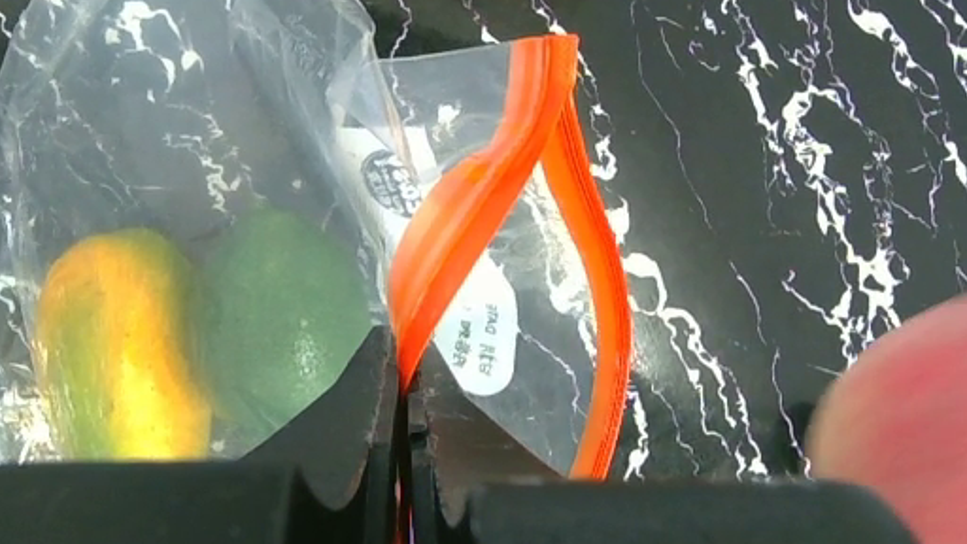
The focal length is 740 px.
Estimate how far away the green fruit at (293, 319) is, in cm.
33.8
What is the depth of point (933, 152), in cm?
46.0
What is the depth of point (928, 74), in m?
0.459
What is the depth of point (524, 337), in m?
0.380
